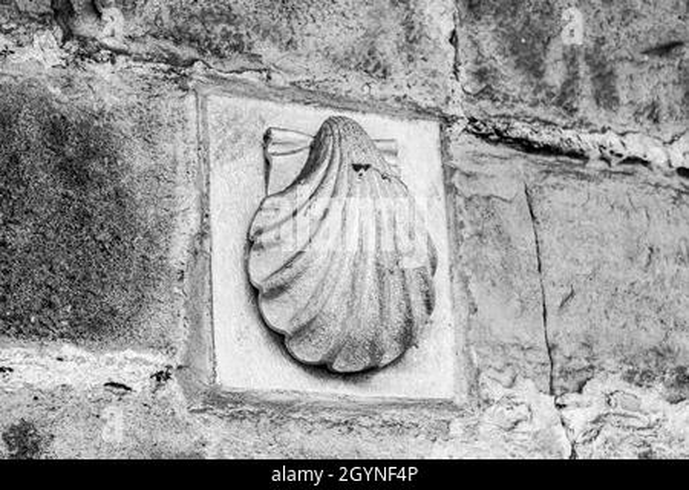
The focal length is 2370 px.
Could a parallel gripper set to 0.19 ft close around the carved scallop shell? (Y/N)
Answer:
N
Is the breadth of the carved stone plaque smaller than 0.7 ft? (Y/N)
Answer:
Y
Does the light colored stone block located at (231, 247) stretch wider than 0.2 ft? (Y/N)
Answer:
Y
